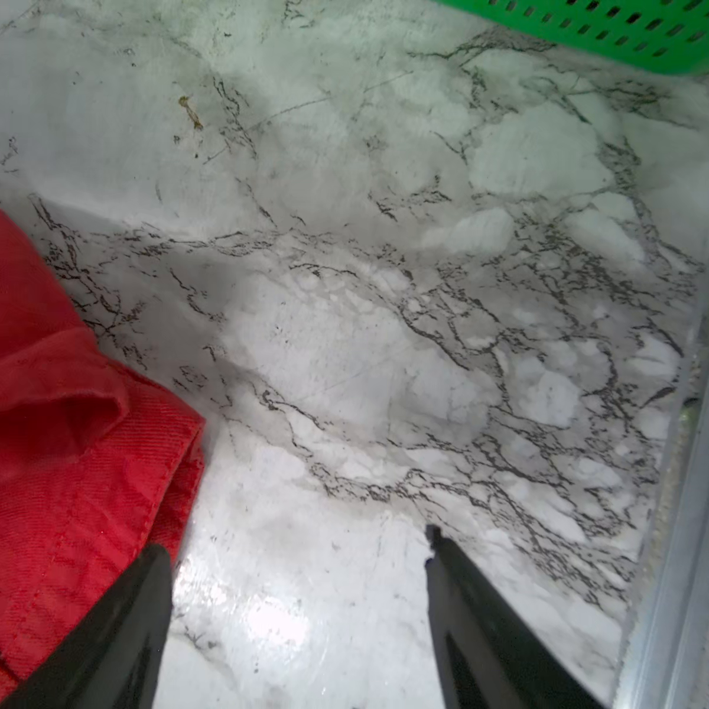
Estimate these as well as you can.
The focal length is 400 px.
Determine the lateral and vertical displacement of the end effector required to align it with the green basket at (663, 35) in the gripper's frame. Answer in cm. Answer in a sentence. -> It's 13.3 cm to the right and 11.7 cm up in the gripper's frame.
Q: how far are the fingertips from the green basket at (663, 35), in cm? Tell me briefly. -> About 21.1 cm from the green basket at (663, 35).
